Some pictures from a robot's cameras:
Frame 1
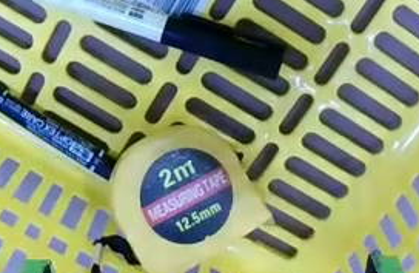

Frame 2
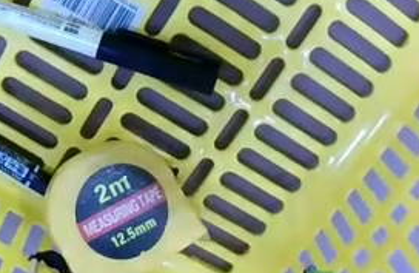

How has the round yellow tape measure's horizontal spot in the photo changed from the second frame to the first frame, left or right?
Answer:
right
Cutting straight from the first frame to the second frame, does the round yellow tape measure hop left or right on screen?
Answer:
left
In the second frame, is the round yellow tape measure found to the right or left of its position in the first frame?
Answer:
left
